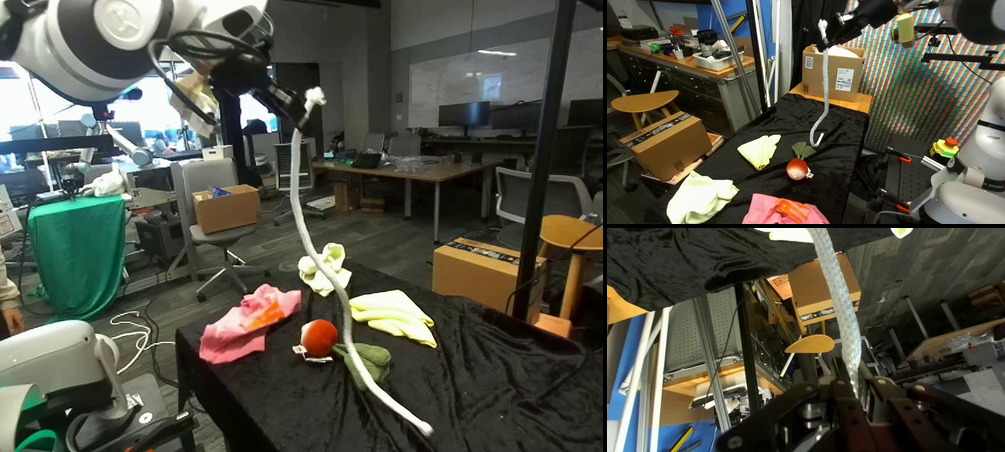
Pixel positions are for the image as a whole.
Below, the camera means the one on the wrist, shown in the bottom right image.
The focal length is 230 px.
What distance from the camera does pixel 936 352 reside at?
3.335 m

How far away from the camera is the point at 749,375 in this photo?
589mm

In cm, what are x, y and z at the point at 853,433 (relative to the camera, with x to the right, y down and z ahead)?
(1.6, 3.3, 8.0)

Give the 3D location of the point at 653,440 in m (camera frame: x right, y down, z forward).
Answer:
(-0.841, 0.546, 1.252)

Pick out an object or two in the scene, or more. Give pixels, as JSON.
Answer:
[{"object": "rope", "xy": [837, 287]}]

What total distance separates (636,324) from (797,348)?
41.71 inches

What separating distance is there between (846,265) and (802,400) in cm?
120.6

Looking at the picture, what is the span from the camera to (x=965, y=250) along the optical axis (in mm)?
2455

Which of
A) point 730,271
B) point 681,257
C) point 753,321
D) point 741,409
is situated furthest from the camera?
point 753,321

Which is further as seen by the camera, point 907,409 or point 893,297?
point 893,297

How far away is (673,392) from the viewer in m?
1.496

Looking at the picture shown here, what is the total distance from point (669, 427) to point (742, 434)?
1886 millimetres

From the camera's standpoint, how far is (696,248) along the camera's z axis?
23.78 inches

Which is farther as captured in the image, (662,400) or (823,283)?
(662,400)

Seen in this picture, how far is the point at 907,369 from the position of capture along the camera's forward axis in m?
5.170

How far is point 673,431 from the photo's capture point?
163.6 centimetres

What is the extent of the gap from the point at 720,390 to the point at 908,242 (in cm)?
204.7

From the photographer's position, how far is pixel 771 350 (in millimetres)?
2136
